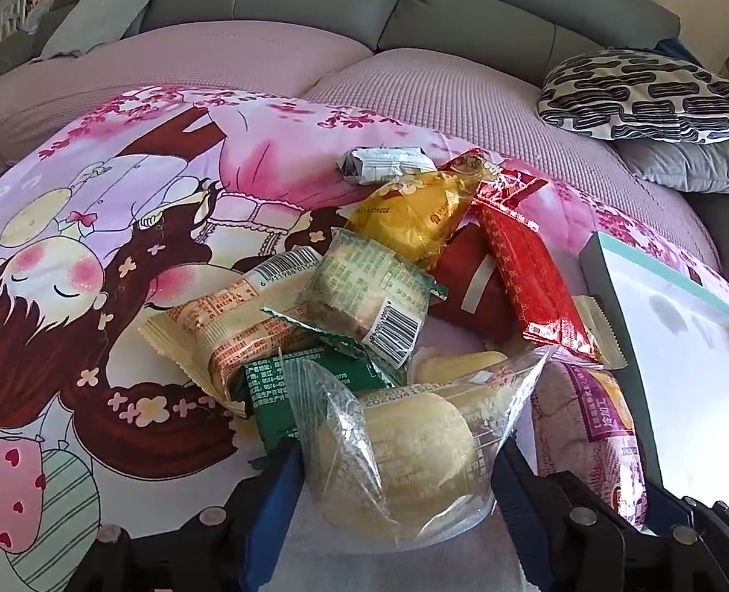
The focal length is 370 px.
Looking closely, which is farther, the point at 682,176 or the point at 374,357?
the point at 682,176

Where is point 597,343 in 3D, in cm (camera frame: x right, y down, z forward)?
(14.0, 2.4, 19.0)

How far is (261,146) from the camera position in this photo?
28.4 cm

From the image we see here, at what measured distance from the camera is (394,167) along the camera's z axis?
9.49 inches

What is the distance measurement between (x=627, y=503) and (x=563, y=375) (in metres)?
0.060

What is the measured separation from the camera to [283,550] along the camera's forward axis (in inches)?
4.62

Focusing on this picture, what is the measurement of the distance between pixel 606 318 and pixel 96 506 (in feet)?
1.026

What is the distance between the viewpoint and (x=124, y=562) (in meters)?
0.051

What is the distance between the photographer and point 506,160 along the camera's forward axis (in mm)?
367

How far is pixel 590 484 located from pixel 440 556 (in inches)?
2.70

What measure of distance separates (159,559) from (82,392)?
126 mm

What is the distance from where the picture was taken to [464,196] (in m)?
0.230

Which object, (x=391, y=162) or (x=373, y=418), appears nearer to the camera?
(x=373, y=418)

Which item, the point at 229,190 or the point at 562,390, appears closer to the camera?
the point at 562,390

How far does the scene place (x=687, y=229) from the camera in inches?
16.72

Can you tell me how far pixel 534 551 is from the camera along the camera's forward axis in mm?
63

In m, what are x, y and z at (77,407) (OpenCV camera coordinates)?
(-0.141, 0.046, 0.134)
